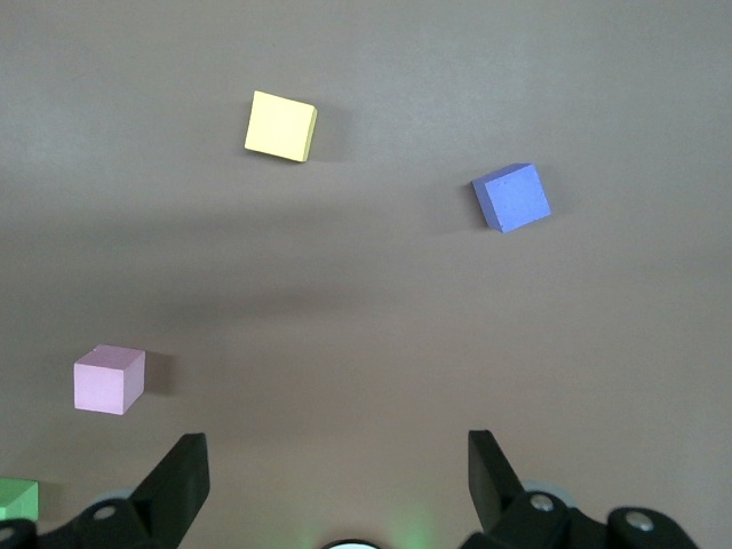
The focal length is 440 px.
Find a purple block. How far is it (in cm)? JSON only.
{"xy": [110, 374], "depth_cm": 52.9}
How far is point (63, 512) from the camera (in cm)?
65.6
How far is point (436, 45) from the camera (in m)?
0.503
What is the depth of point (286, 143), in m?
0.473
